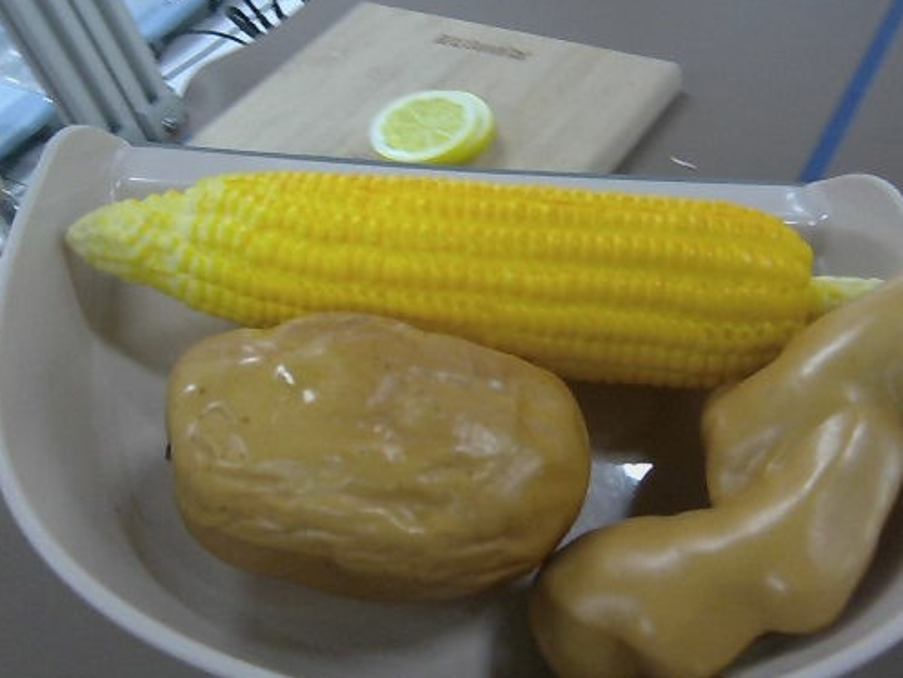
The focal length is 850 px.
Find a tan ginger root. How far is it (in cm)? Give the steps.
Position in the image: (656, 598)
Opposite edges: (714, 397), (871, 556)
Size in the image = √((871 - 714)² + (556 - 397)²) = 223 px
True size ≈ 4.2 cm
Depth = focal length × true size / size in the image = 850 × 4.2 / 223 = 16.0 cm
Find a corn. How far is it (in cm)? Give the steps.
Position in the image: (616, 288)
Opposite edges: (67, 240), (815, 304)
Size in the image = √((815 - 67)² + (304 - 240)²) = 751 px
True size ≈ 17.2 cm
Depth = focal length × true size / size in the image = 850 × 17.2 / 751 = 19.5 cm
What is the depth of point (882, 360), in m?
0.160
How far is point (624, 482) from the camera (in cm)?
21.1
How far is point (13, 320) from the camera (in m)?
0.184
